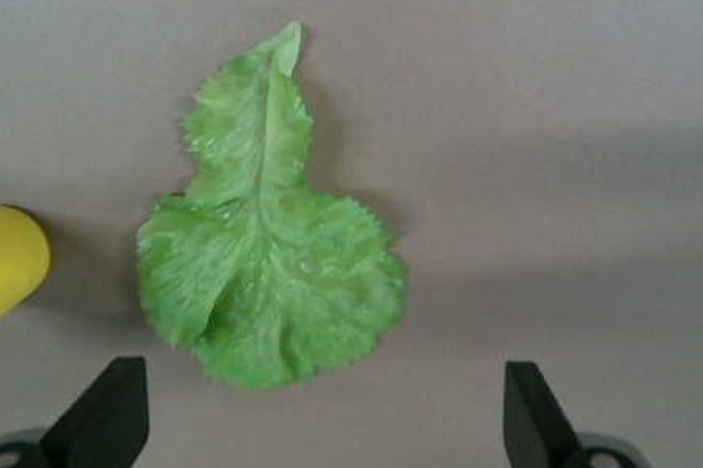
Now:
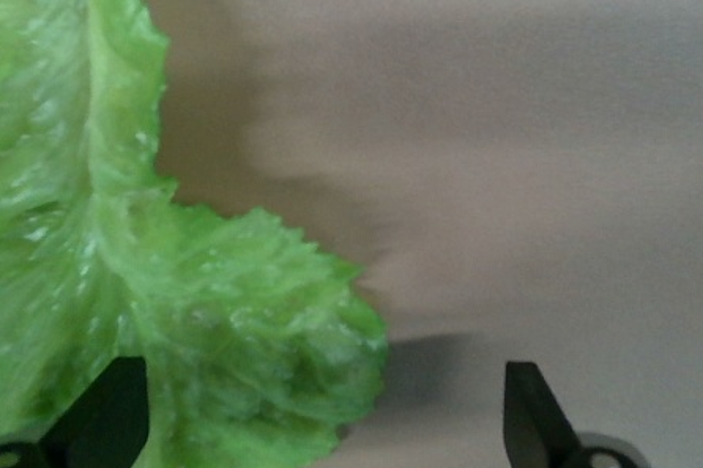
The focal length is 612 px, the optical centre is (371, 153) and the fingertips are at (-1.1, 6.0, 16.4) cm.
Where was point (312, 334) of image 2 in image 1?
[365, 275]
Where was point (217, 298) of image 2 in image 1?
[317, 250]
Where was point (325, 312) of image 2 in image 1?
[372, 263]
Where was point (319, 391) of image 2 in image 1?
[367, 308]
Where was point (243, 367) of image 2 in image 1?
[327, 291]
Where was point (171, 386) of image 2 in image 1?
[286, 302]
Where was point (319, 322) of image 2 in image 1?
[368, 268]
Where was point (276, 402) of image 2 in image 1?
[343, 314]
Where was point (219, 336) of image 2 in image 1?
[315, 274]
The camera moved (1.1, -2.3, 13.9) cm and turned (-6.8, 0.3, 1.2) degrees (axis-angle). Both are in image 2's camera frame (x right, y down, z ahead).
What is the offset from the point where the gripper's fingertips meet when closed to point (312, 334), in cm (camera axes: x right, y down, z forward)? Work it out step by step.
Match in image 1: (365, 275)
Lens distortion: small
With the camera's turn undone = (365, 275) rotated by (6.8, -0.3, -1.2) degrees = (364, 201)
Shift in y = 201 - 334 = -133 px
Pixels from centre = 201 - 153 = 48 px
Depth = (focal length * move down - pixels from centre * move ahead) / shift = (612 * (-2.3) - 48 * 13.9) / (-133) = (-1407.6 - 667.2) / (-133) = -2074.8 / (-133) = 15.6 cm
Right of the camera = (x - centre x) * depth / focal length = (312 - 371) * 15.6 / 612 = -1.5 cm
Down from the camera = (y - centre y) * depth / focal length = (334 - 153) * 15.6 / 612 = 4.6 cm
From the fingertips = (right, down, depth) - fingertips = (-1.5, 4.6, 15.6) - (-1.1, 6.0, 16.4) = (-0.4, -1.4, -0.8) cm
Would closing now pinch that exact spot? maybe
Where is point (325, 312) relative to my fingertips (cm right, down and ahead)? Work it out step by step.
Match in image 1: (372, 263)
Lens distortion: small
With the camera's turn undone = (372, 263) rotated by (6.8, -0.3, -1.2) degrees = (370, 189)
Shift in y = 189 - 312 = -123 px
Pixels from centre = 189 - 153 = 36 px
Depth = (focal length * move down - pixels from centre * move ahead) / shift = (612 * (-2.3) - 36 * 13.9) / (-123) = (-1407.6 - 500.4) / (-123) = -1908 / (-123) = 15.5 cm
Right of the camera = (x - centre x) * depth / focal length = (325 - 371) * 15.5 / 612 = -1.2 cm
Down from the camera = (y - centre y) * depth / focal length = (312 - 153) * 15.5 / 612 = 4.0 cm
From the fingertips = (right, down, depth) - fingertips = (-1.2, 4.0, 15.5) - (-1.1, 6.0, 16.4) = (-0.1, -2.0, -0.9) cm
Would closing now pinch that exact spot? no
